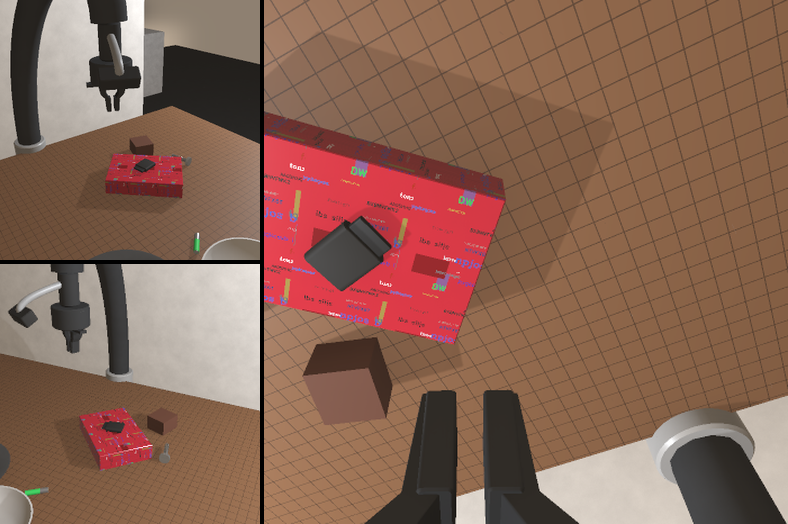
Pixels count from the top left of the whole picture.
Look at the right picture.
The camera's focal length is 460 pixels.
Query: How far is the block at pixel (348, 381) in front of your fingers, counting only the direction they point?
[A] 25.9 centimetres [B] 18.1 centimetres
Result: B
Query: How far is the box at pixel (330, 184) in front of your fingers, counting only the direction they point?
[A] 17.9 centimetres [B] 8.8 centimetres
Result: A
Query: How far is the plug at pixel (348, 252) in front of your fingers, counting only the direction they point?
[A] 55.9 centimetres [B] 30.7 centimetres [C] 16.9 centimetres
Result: C
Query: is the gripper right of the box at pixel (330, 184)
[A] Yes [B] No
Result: A
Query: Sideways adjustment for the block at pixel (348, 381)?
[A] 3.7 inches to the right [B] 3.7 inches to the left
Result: B
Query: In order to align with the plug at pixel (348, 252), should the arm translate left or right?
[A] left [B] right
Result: A
